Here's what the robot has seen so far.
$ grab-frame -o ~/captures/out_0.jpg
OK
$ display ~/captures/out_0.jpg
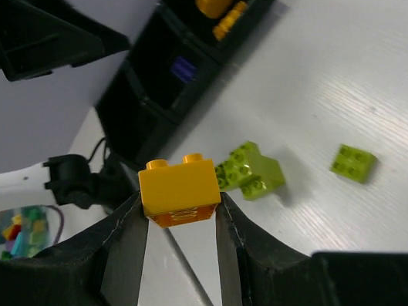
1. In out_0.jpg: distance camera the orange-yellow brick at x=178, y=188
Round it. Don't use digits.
twelve centimetres
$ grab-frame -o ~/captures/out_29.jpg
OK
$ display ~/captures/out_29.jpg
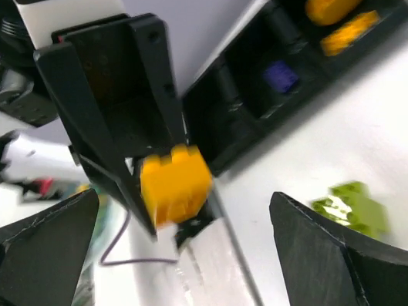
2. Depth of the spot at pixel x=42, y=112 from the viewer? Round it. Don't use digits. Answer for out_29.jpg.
twenty-nine centimetres
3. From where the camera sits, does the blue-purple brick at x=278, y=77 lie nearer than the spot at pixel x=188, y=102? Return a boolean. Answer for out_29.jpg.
true
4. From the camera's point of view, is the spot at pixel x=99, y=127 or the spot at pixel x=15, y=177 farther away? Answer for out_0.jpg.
the spot at pixel x=99, y=127
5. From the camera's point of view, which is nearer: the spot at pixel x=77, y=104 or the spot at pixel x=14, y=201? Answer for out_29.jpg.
the spot at pixel x=77, y=104
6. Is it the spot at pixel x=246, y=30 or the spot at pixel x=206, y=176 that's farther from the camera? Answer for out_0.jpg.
the spot at pixel x=246, y=30
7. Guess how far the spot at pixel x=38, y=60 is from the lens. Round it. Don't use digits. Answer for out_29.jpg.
fifteen centimetres
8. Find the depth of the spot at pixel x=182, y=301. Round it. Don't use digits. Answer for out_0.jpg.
forty-five centimetres
